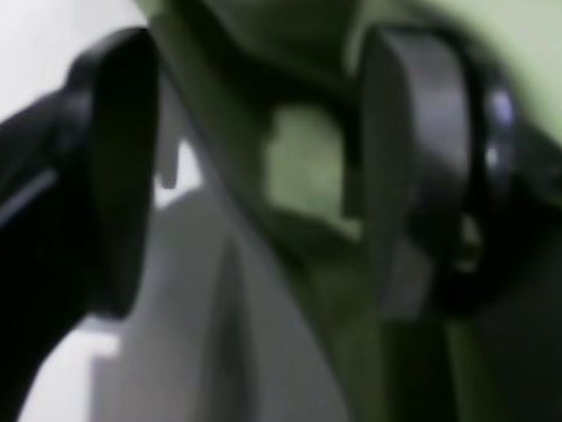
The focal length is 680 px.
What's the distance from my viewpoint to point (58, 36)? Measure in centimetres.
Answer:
17.2cm.
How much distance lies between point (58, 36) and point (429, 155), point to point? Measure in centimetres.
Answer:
12.3cm.
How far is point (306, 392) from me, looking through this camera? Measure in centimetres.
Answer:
16.7cm.
